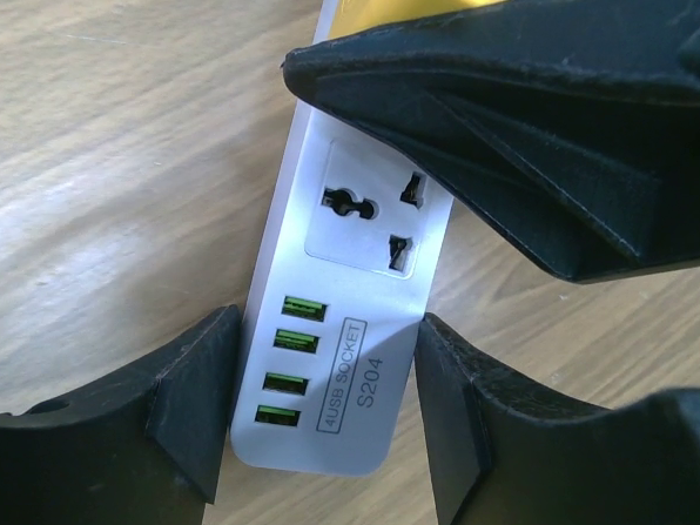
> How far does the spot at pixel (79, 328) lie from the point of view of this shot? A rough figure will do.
14cm from the camera.
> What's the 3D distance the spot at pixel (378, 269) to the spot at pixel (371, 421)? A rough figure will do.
The distance is about 4cm.
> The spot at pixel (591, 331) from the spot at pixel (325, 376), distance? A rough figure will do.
About 13cm.
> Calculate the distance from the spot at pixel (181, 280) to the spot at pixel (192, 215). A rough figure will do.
It comes to 2cm.
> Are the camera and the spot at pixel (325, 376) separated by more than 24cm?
no
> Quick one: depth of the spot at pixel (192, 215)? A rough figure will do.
Depth: 15cm.
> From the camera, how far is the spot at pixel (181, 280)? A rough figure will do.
Approximately 15cm.
